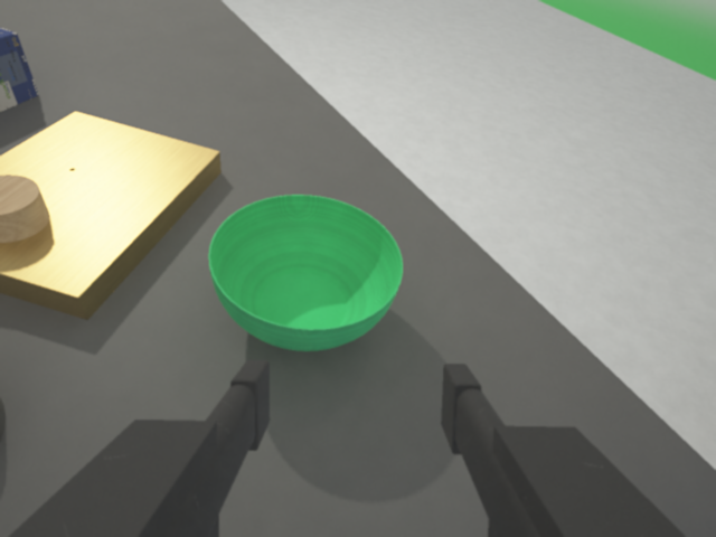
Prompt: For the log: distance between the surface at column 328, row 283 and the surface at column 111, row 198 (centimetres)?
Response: 19.7 centimeters

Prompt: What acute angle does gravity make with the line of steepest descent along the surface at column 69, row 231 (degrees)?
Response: 90°

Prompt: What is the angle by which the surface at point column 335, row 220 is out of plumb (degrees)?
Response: 13°

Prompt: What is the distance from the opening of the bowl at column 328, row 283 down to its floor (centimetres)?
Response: 5.6 centimeters

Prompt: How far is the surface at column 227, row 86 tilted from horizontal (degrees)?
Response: 0°

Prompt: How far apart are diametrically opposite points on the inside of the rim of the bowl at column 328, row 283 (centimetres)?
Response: 13.3 centimeters

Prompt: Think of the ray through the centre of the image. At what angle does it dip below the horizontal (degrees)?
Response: 44°

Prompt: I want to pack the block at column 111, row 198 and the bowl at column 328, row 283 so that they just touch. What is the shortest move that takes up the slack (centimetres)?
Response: 7.6 centimeters

